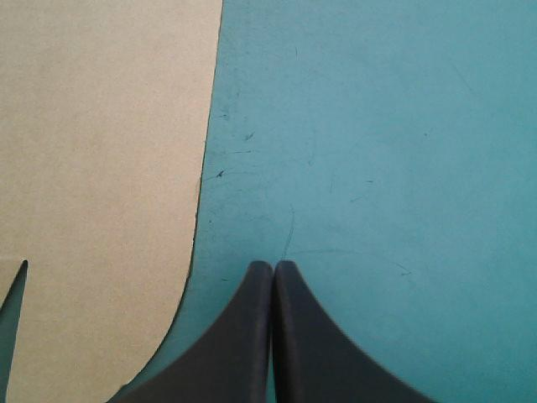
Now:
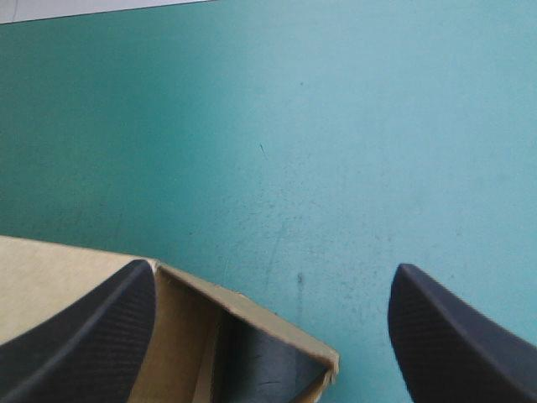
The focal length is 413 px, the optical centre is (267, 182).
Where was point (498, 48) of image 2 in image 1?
out of view
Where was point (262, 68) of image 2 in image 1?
out of view
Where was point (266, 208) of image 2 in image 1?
out of view
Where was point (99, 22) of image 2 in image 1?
out of view
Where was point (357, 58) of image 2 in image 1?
out of view
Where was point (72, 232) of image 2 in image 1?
out of view
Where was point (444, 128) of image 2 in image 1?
out of view
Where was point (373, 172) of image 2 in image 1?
out of view
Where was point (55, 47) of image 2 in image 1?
out of view
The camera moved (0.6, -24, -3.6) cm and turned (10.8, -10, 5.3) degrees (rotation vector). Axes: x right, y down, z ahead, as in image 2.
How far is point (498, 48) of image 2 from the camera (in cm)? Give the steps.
In image 1: out of view, so can't triangulate
Depth by eye ≈ 45.0 cm
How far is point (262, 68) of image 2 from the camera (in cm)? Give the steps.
In image 1: out of view, so can't triangulate
Depth by eye ≈ 48.6 cm
